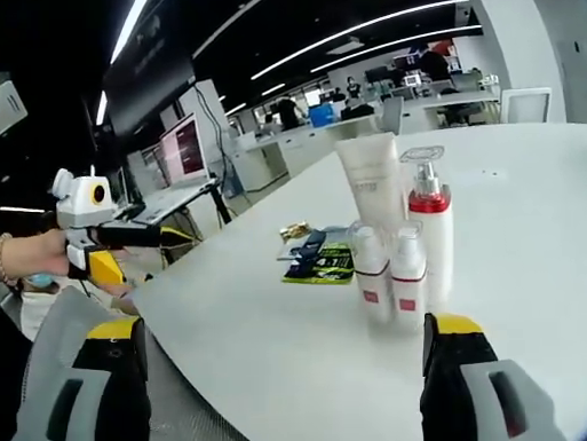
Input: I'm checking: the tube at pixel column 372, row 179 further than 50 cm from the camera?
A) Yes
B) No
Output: B)
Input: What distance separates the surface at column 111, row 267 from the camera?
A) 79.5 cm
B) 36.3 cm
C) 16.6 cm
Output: C)
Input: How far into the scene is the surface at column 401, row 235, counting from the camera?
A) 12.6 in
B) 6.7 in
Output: B)
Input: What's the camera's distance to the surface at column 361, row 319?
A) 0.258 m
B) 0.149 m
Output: A)
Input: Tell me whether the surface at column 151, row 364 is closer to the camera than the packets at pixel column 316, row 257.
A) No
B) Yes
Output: B)
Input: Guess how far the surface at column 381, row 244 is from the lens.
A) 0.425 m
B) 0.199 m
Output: B)
